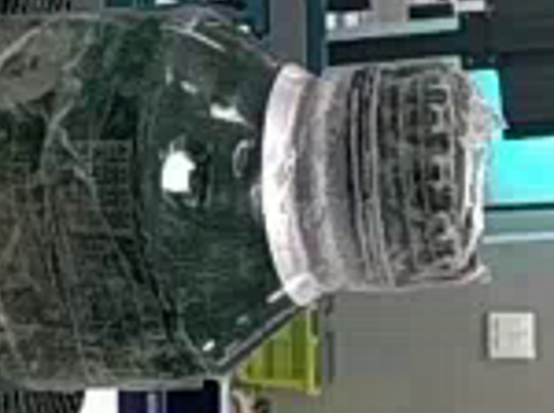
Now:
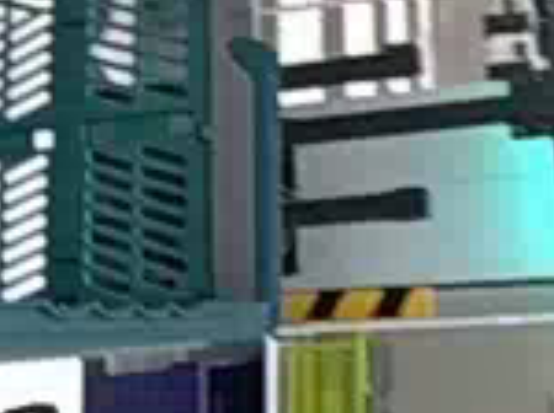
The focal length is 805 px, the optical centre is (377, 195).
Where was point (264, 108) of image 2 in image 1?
[314, 23]
